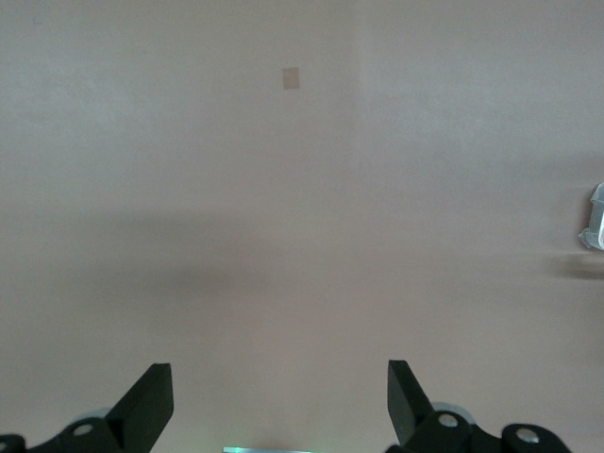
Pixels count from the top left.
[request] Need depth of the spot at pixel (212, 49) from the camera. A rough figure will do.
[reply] I'd say 53 cm.
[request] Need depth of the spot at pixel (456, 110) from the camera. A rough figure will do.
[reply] I'd say 54 cm.
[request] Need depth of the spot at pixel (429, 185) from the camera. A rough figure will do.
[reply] I'd say 56 cm.
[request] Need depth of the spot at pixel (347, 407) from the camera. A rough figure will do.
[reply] I'd say 64 cm.
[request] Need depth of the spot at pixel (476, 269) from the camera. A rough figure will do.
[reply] I'd say 59 cm.
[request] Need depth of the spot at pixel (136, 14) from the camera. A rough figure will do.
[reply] I'd say 52 cm.
